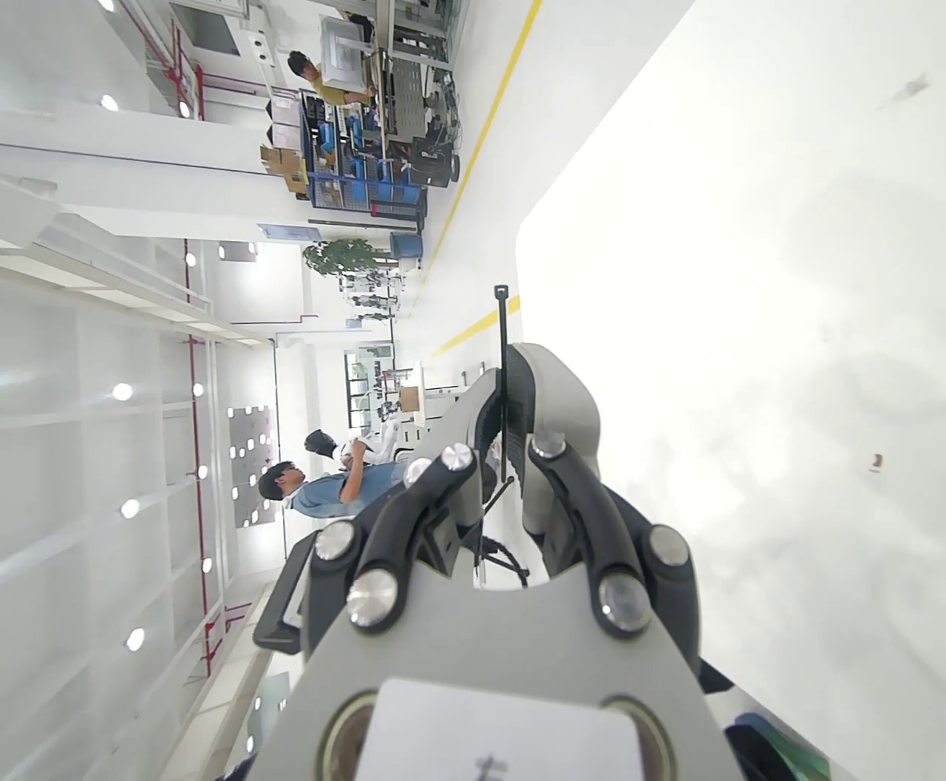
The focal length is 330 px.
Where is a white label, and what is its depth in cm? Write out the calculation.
Location: (429, 731)
Endpoints: (369, 729), (635, 729)
Apparent size = 635 - 369 = 266 px
Actual size ≈ 3.5 cm
Depth = focal length × actual size / apparent size = 330 × 3.5 / 266 = 4.3 cm
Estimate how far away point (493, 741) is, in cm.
4.2
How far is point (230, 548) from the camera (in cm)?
560.1
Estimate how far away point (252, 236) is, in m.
4.451
